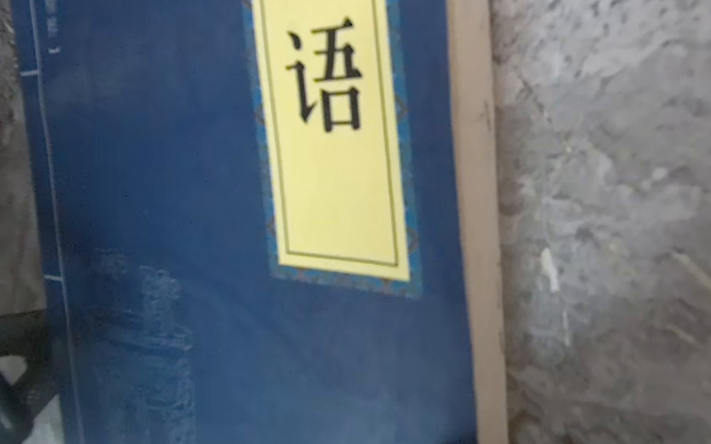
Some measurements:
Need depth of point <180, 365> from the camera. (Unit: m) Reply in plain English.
From the lens, point <180, 365> is about 0.139 meters away.
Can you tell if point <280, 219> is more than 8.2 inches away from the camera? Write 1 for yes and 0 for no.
0
